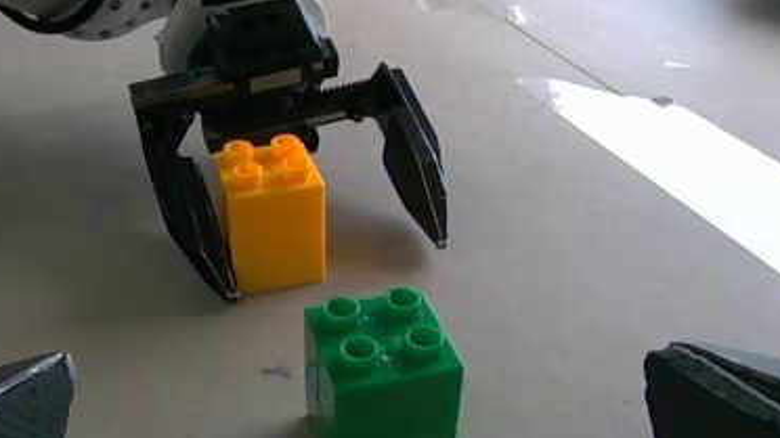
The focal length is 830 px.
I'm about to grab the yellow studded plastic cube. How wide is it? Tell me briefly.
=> Best guess: 3.2 cm.
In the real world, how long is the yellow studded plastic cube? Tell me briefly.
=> About 4.6 cm, I think.
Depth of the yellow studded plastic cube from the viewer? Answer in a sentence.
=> It's roughly 25.9 cm from the lens.
